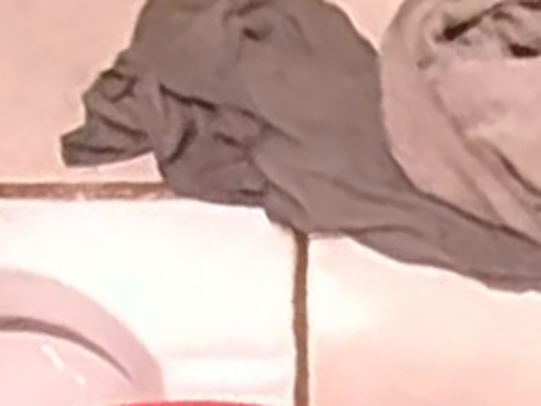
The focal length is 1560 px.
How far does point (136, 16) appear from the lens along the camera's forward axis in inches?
43.38

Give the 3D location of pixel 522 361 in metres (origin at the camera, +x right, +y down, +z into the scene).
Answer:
(0.153, 0.096, 0.941)

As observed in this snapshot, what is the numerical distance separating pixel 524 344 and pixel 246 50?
268 millimetres

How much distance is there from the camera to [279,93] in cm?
102.2

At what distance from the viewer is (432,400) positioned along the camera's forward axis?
94.0cm

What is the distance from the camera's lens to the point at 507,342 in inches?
37.21

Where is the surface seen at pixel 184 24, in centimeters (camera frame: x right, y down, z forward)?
(-5.7, -11.7, 103.4)

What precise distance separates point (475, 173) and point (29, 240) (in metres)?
0.29

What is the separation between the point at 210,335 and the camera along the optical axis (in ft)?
3.16

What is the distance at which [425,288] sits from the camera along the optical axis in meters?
0.96

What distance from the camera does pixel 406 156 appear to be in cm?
100.3

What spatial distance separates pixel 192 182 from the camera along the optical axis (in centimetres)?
103.5

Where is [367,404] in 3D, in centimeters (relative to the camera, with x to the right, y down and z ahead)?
(5.9, 12.2, 94.1)

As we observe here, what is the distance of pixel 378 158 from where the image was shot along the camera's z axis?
100.8 centimetres
